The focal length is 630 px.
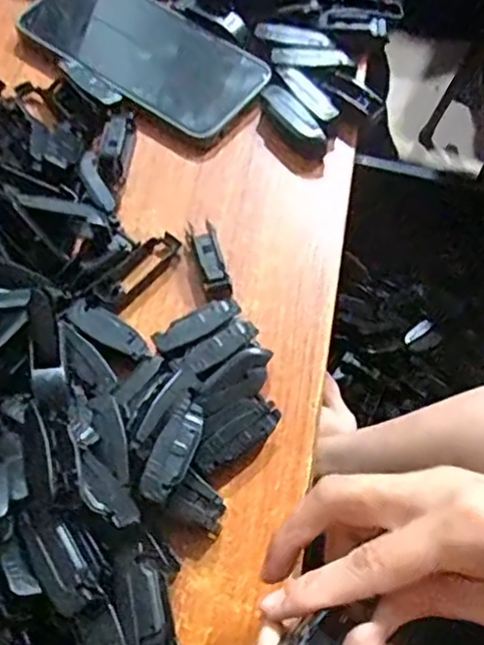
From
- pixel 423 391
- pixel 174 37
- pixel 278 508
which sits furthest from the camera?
pixel 423 391

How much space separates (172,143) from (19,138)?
8.9cm

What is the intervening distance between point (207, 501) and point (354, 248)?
0.565m

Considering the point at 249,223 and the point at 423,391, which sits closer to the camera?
the point at 249,223

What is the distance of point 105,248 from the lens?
1.192 feet

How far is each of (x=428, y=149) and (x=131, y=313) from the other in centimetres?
97.6

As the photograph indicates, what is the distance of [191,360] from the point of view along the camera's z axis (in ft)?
1.056

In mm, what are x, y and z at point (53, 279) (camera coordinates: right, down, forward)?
(-98, -21, 345)

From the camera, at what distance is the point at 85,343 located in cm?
33.1

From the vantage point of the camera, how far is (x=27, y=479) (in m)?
0.266

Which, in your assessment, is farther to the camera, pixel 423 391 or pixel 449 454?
pixel 423 391

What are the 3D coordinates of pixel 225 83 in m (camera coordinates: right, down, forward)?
(-0.009, -0.153, 0.431)

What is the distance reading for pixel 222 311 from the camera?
33.7 centimetres

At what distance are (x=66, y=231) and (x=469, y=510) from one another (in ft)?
0.843

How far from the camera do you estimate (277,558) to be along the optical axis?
0.768ft

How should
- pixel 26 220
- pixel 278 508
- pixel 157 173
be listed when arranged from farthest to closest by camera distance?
1. pixel 157 173
2. pixel 26 220
3. pixel 278 508

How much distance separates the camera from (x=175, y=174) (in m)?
0.405

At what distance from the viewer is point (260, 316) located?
356 millimetres

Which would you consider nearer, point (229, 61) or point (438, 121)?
point (229, 61)

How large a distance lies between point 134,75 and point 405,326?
1.564 feet

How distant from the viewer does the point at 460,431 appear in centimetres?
41.2

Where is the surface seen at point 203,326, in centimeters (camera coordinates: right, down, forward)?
(-1.9, 0.3, 33.3)

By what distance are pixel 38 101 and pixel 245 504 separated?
0.296 m
